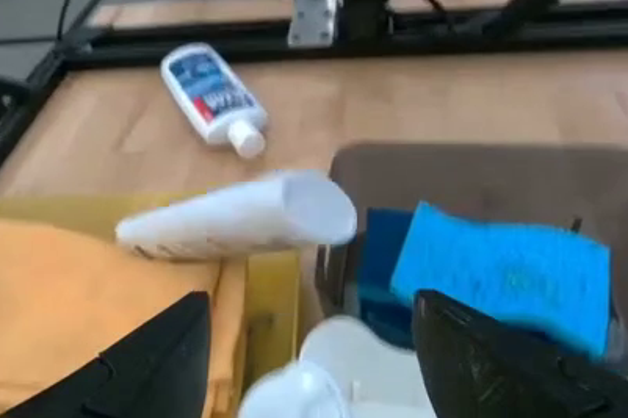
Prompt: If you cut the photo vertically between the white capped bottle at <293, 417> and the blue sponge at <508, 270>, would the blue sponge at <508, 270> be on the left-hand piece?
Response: no

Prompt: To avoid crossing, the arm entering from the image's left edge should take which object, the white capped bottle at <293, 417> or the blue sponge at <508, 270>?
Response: the white capped bottle

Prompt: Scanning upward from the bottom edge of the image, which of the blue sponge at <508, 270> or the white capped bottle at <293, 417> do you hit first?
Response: the white capped bottle

